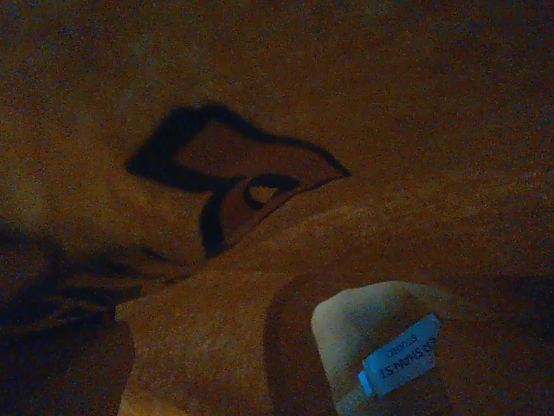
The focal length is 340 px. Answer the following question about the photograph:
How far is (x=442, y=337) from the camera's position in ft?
0.295

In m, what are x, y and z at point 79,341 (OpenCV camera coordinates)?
(-0.046, 0.030, 0.077)

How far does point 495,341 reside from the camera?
74mm

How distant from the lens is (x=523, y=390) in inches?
2.43

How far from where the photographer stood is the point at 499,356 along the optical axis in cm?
6.9

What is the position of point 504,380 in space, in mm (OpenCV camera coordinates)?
(45, 33, 66)

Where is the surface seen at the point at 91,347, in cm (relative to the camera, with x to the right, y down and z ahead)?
(-4.2, 3.1, 7.6)

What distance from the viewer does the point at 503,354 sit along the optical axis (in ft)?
0.226

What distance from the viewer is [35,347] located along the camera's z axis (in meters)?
0.073

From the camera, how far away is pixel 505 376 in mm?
66

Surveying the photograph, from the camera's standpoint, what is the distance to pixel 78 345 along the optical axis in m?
0.076

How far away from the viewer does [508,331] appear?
0.079 metres
